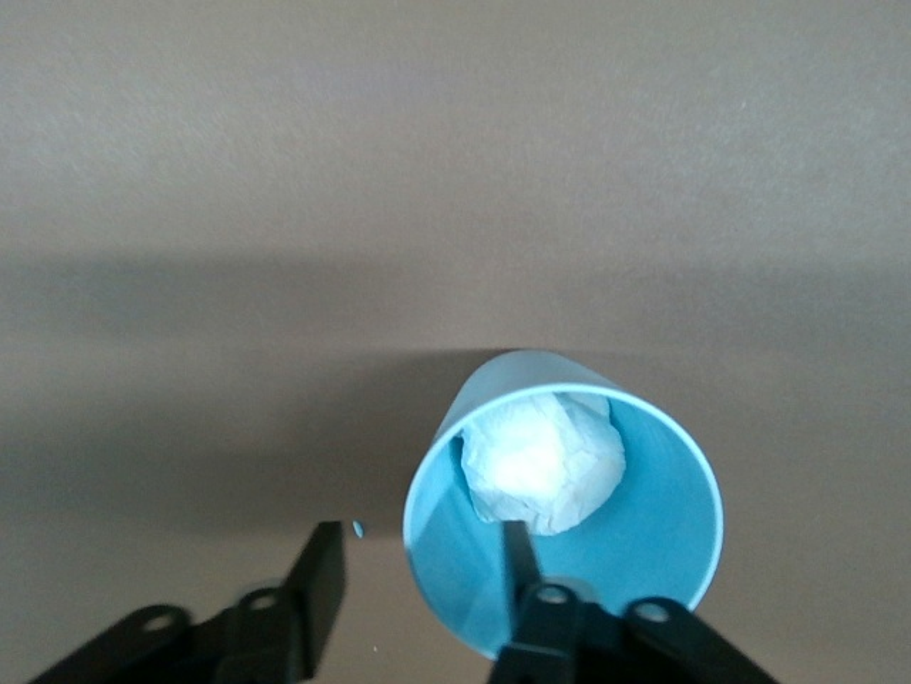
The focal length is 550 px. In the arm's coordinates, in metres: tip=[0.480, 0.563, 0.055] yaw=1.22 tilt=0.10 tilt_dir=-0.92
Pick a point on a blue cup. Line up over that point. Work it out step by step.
Blue cup: pixel (649, 542)
Where the gripper would land: (437, 469)
Gap right in the image ≈ 0.064 m
Gap up in the image ≈ 0.005 m, ignoring height (the point only appears below the landing spot because of the viewpoint)
Image right, in the arm's axes = (cos(yaw), sin(yaw)) = (cos(1.22), sin(1.22)) = (0.344, 0.939)
Image up, in the arm's axes = (-sin(yaw), cos(yaw)) = (-0.939, 0.344)
Move = gap right × image right + gap up × image up = 0.064 × (0.344, 0.939) + 0.005 × (-0.939, 0.344) = (0.017, 0.062) m
New position = tip + move = (0.480, 0.563) + (0.017, 0.062) = (0.497, 0.625) m
Distance to move = √(0.017² + 0.062²) = 0.064 m
Lined up before the move (within 0.02 m)? 0.064 ≥ 0.02, so no
